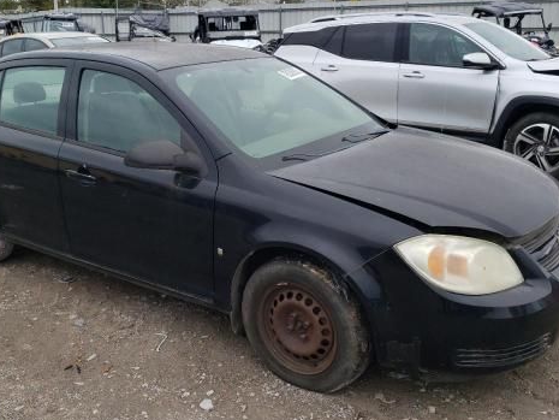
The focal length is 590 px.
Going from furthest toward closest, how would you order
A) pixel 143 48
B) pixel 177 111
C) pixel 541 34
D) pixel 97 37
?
pixel 541 34 > pixel 97 37 > pixel 143 48 > pixel 177 111

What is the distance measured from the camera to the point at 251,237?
9.31 ft

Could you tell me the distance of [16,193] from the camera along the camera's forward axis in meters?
3.90

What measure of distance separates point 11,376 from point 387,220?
7.04 ft

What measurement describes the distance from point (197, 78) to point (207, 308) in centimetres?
132

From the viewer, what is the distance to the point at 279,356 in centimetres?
296

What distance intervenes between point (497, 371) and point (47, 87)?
308 cm

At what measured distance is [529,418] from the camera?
2.74m

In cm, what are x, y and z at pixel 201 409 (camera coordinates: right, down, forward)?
(-38, 96, 283)

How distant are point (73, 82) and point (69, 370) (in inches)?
66.6

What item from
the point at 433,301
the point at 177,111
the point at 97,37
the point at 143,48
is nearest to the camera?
the point at 433,301

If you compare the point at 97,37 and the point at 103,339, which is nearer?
the point at 103,339

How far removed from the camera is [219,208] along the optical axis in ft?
9.60

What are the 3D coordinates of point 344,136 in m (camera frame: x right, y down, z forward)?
(0.38, -0.43, 3.50)

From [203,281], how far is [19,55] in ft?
7.29

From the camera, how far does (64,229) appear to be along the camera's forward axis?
12.1 ft

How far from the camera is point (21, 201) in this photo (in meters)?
3.89

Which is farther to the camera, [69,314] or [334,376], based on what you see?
[69,314]

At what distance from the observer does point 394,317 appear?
2554 mm

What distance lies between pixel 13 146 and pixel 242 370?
82.9 inches

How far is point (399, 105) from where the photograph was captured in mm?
7160

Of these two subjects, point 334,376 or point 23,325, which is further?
point 23,325

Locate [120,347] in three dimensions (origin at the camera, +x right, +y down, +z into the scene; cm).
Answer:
(-92, 79, 338)
